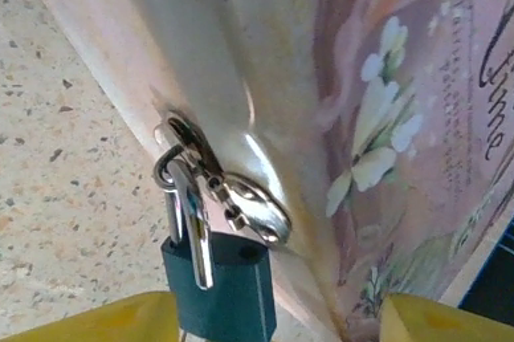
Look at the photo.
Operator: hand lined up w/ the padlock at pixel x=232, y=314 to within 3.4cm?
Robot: yes
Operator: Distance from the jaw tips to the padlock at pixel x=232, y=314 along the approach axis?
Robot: I'd say 0.019m.
